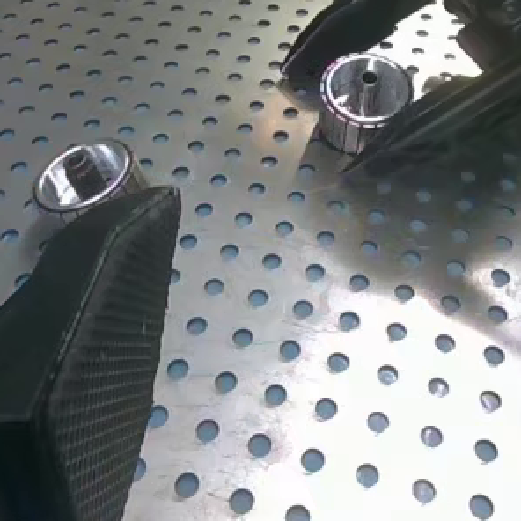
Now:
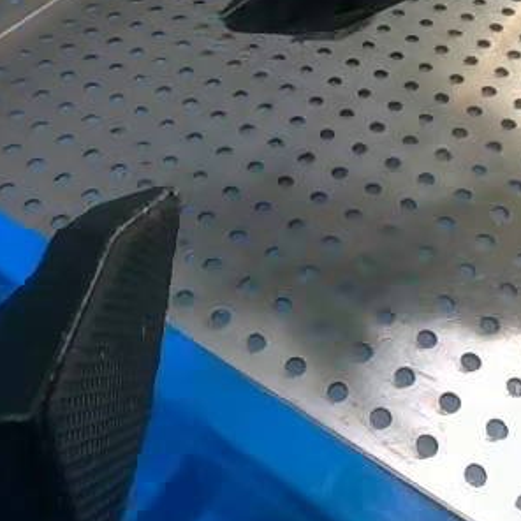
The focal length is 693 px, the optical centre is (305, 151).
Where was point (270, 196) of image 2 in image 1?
hidden
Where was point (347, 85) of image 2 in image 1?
hidden
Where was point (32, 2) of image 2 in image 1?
out of view
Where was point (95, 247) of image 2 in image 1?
on the gripper
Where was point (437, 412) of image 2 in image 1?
out of view
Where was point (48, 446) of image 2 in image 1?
on the gripper
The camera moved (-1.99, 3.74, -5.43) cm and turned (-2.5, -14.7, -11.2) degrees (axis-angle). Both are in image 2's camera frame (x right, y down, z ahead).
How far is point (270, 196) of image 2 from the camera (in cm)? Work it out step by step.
Match in image 1: hidden, so can't triangulate
Depth ≈ 25.8 cm
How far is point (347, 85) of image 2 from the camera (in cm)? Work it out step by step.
Match in image 1: hidden, so can't triangulate
Depth ≈ 30.0 cm
